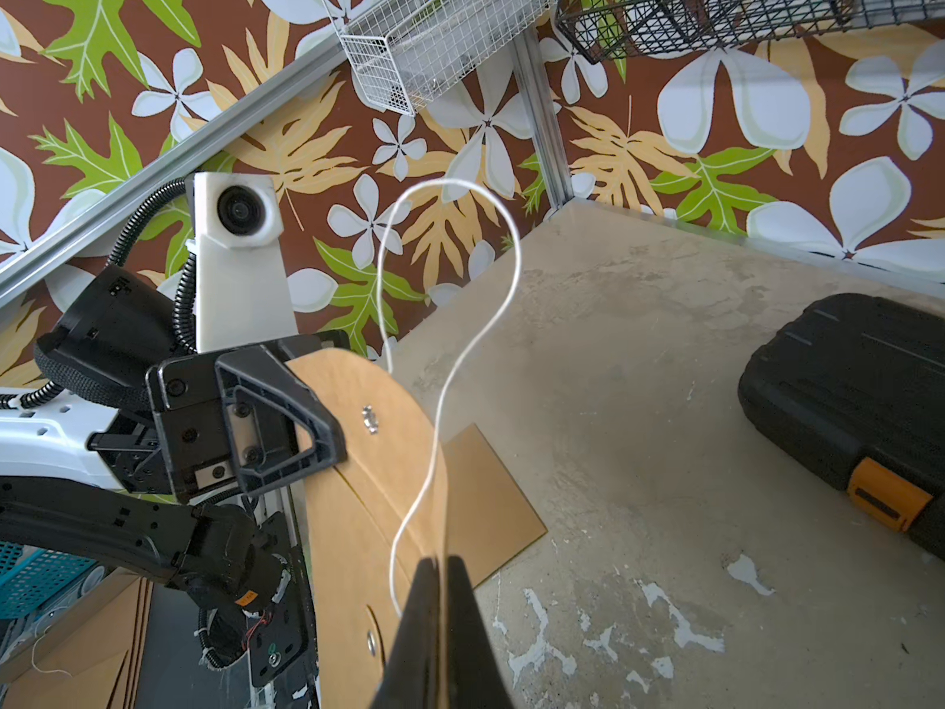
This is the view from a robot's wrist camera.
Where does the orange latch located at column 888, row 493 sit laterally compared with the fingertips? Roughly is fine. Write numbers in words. Right thirty-two centimetres
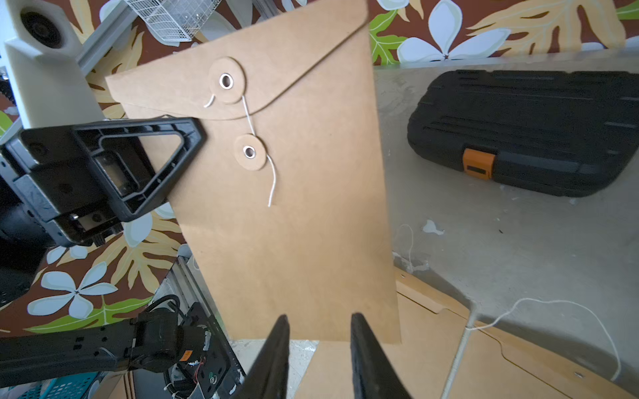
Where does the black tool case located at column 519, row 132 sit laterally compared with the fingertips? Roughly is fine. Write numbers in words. Right twenty-six centimetres
